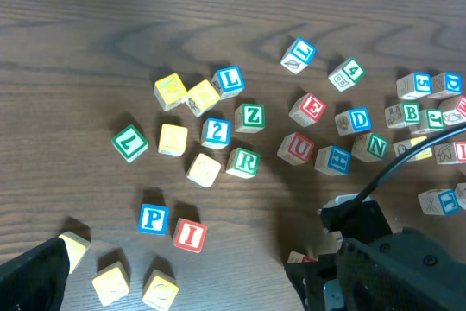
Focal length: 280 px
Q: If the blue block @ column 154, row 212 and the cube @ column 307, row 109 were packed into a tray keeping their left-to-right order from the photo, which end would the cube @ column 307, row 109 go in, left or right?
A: Right
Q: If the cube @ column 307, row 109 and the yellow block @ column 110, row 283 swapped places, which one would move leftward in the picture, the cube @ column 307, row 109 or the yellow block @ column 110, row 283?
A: The cube
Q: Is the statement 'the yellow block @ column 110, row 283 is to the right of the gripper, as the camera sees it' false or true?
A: False
